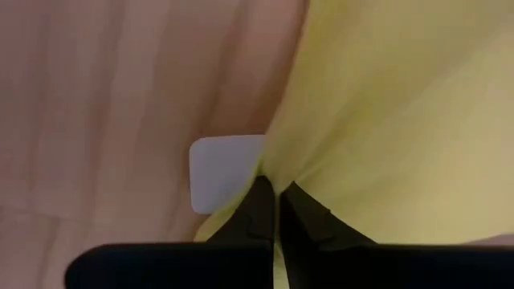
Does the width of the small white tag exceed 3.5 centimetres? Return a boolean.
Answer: False
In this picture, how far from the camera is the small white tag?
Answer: Roughly 10.3 centimetres.
